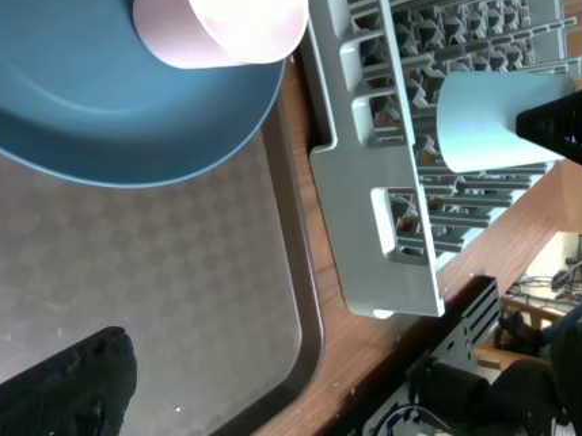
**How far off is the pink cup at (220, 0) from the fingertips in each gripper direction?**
I'd say 5.7 cm to the left, 6.2 cm up and 16.1 cm forward.

